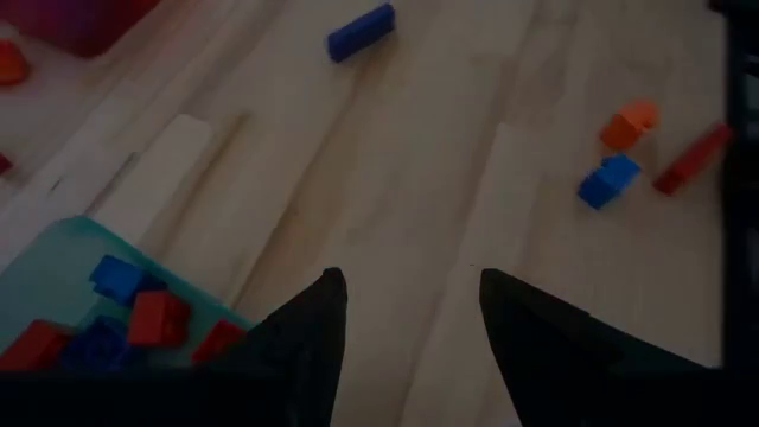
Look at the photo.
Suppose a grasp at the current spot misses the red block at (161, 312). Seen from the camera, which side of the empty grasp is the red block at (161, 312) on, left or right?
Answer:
left
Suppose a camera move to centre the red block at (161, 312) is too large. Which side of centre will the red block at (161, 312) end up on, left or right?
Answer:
right
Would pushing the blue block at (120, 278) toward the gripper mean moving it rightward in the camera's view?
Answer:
yes
